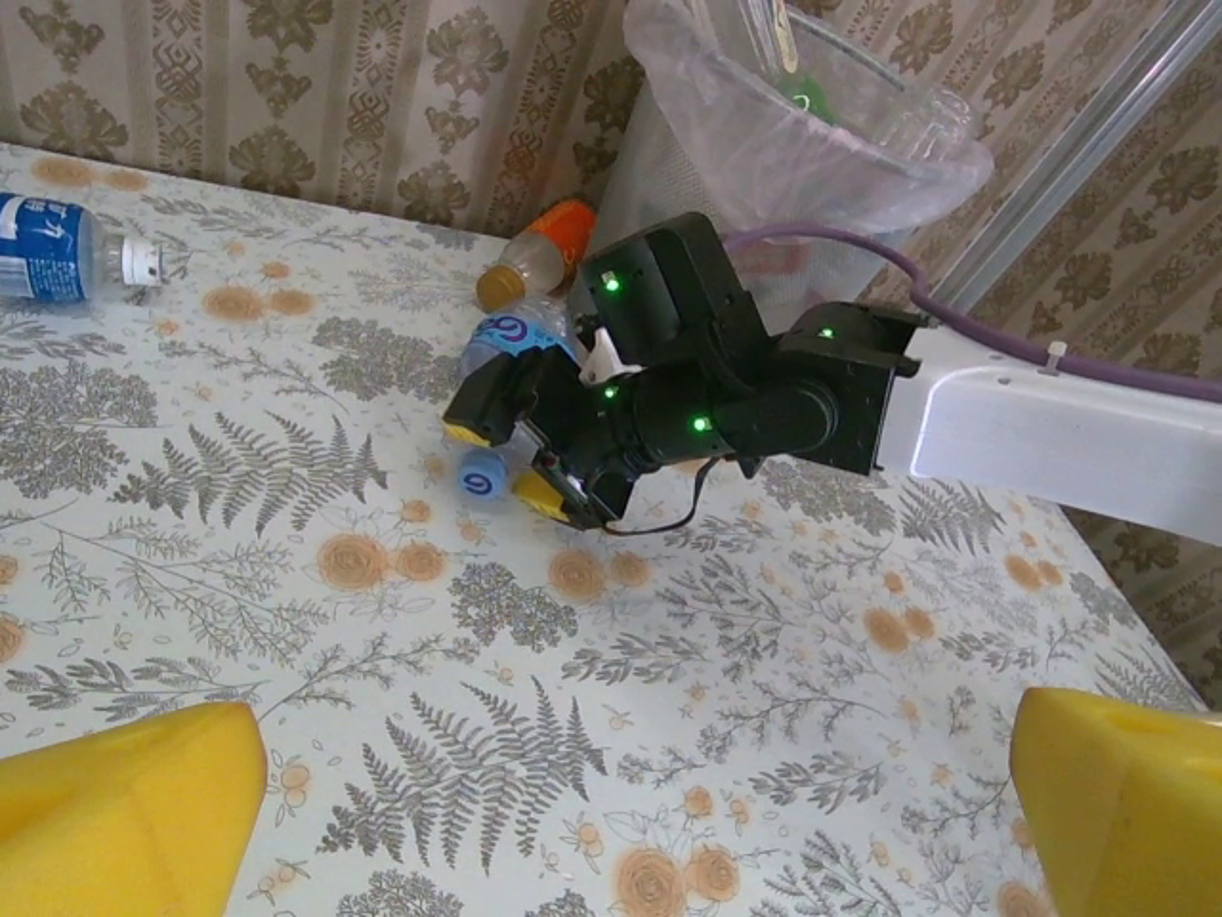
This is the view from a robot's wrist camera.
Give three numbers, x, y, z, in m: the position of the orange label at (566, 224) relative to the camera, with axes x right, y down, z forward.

(-0.047, -0.217, 0.686)

